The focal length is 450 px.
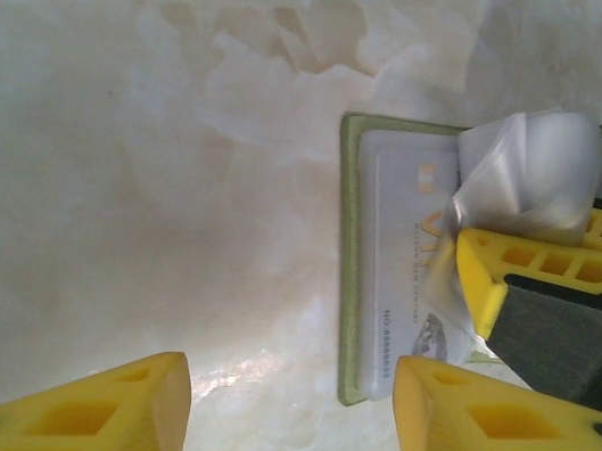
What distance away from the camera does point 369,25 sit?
161mm

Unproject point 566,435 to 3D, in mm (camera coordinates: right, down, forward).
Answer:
(37, 29, 63)

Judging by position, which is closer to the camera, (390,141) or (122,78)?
(122,78)

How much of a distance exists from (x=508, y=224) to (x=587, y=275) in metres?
0.031

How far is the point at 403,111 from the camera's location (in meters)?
0.174

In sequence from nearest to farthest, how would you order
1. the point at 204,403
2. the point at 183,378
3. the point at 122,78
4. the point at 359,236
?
the point at 183,378 → the point at 122,78 → the point at 204,403 → the point at 359,236

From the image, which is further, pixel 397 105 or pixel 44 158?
pixel 397 105

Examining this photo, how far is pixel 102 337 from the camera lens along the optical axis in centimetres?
11.5

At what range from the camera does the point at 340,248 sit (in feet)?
0.528

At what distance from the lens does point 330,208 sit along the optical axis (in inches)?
6.17

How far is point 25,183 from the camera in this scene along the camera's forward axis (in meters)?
0.102

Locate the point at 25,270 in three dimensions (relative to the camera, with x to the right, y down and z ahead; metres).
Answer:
(-0.065, 0.011, 0.104)

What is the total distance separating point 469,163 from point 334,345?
87mm

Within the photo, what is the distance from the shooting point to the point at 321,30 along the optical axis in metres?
0.148

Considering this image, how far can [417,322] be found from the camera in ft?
0.569

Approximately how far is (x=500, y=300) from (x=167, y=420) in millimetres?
113

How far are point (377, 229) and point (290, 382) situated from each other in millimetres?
61

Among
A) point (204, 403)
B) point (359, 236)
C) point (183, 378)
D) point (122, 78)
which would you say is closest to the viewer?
point (183, 378)

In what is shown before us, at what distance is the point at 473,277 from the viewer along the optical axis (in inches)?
6.48

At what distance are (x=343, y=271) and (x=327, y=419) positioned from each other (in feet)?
0.177

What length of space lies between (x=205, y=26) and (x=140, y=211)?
0.182 feet

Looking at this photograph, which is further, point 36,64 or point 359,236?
point 359,236

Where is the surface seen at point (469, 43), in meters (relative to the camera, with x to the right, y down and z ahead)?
(0.074, -0.080, 0.195)
